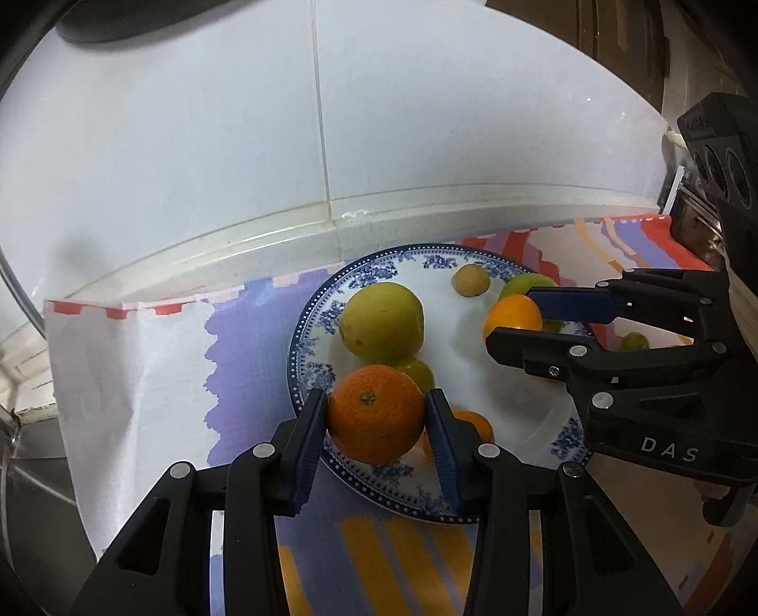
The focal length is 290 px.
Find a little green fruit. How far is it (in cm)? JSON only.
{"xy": [383, 319], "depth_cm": 15.2}
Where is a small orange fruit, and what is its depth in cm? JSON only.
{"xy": [374, 411], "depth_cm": 9.9}
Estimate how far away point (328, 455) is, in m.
0.129
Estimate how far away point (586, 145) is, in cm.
23.7
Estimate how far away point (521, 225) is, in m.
0.277
